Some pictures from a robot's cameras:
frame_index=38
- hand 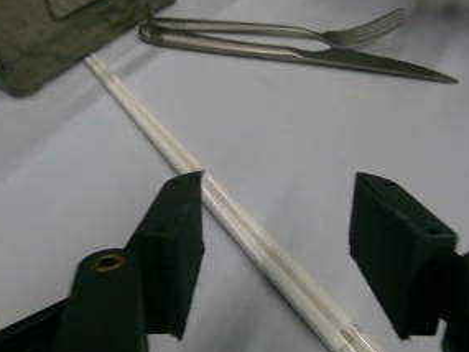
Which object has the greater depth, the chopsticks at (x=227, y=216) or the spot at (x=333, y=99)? the spot at (x=333, y=99)
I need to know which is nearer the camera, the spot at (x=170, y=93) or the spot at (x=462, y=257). the spot at (x=462, y=257)
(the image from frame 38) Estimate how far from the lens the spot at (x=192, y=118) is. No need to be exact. 8in
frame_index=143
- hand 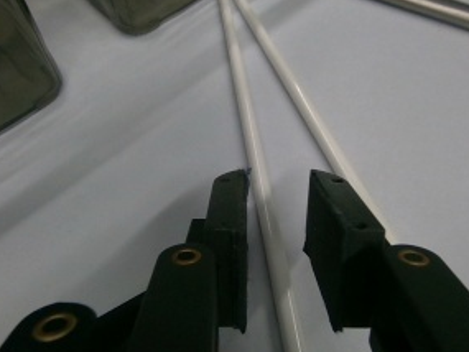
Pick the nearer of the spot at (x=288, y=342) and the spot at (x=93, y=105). the spot at (x=288, y=342)
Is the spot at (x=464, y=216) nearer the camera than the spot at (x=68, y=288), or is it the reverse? the spot at (x=68, y=288)
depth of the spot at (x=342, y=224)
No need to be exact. 3in
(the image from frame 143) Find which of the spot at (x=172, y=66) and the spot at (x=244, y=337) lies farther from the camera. the spot at (x=172, y=66)
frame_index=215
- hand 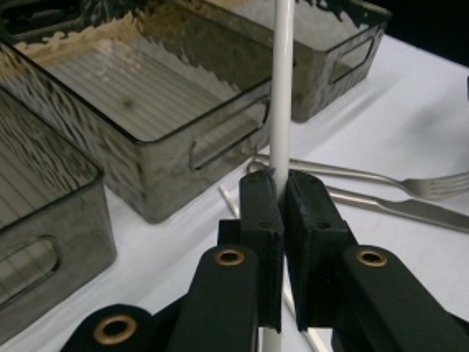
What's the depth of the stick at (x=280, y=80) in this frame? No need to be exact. 5in
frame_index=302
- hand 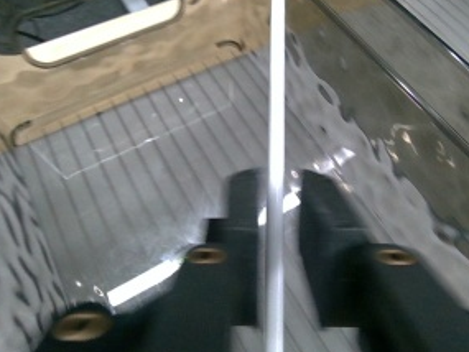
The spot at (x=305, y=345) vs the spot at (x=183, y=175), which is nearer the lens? the spot at (x=305, y=345)
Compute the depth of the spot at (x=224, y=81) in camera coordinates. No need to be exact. 9in
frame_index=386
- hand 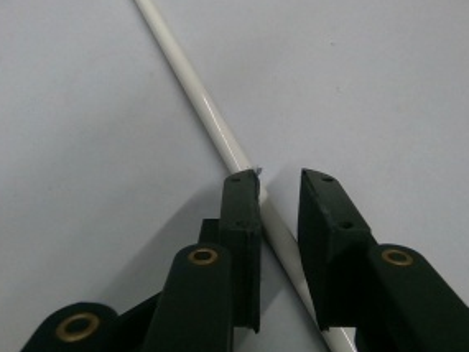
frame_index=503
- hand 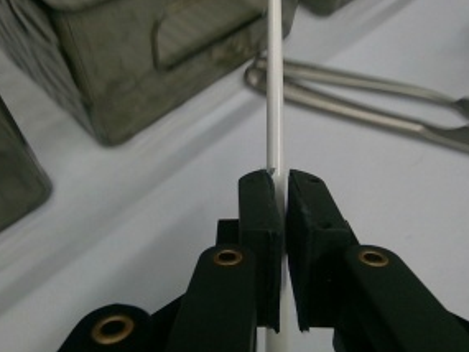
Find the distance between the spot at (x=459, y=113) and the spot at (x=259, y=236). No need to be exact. 8in
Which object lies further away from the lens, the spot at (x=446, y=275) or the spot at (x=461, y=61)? the spot at (x=461, y=61)
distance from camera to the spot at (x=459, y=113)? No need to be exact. 9in
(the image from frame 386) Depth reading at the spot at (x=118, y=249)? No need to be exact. 4in
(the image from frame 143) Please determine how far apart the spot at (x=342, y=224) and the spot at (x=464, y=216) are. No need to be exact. 3in
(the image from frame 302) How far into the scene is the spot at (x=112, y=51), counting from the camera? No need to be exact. 8in
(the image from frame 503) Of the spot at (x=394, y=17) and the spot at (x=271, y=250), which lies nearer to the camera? the spot at (x=271, y=250)
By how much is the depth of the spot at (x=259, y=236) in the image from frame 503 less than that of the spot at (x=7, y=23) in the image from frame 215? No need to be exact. 11in
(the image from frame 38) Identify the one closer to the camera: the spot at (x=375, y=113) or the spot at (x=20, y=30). the spot at (x=20, y=30)
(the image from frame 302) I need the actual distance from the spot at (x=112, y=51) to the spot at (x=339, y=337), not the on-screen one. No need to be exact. 7in
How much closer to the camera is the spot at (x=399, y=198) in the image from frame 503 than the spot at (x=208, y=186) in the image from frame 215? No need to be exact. 4in
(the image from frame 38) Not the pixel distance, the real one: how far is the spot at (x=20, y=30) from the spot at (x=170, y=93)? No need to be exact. 3in
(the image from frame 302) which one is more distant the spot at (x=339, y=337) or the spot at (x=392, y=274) the spot at (x=339, y=337)
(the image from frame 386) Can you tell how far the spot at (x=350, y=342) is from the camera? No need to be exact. 4in
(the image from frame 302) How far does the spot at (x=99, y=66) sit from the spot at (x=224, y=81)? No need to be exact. 3in
